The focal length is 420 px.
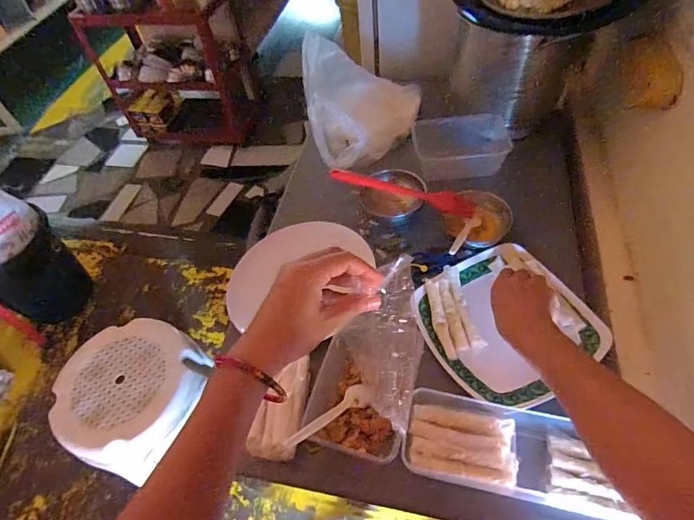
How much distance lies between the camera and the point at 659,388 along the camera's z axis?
544 mm

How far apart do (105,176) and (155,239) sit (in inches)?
32.31

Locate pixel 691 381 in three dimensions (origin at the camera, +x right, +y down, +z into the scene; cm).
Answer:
(41.6, 14.7, 50.2)

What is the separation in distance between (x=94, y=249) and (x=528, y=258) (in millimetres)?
1918

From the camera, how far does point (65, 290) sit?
5.278 ft

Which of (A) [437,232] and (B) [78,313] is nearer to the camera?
(A) [437,232]

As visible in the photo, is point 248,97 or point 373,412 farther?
point 248,97

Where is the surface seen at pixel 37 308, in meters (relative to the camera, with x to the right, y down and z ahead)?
(-1.156, 0.182, 1.557)

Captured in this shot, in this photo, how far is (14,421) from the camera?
4.866 feet

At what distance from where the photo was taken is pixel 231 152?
7.475ft

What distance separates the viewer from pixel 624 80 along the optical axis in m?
0.724

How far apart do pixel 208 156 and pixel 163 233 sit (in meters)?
0.589

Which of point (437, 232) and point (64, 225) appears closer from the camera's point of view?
point (437, 232)

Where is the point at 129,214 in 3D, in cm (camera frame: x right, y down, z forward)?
(-109.7, -22.7, 209.5)

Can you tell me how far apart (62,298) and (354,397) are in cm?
154.0

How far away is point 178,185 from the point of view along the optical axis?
224.4cm

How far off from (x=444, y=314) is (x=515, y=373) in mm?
121

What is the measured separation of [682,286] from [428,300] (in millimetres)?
326

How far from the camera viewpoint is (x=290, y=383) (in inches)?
21.70

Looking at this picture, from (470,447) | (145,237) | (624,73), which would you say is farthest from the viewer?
(145,237)

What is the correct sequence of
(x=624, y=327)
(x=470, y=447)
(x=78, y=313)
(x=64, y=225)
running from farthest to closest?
(x=64, y=225) → (x=78, y=313) → (x=624, y=327) → (x=470, y=447)

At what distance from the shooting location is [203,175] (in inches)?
84.41

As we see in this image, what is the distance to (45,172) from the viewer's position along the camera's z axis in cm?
236.4
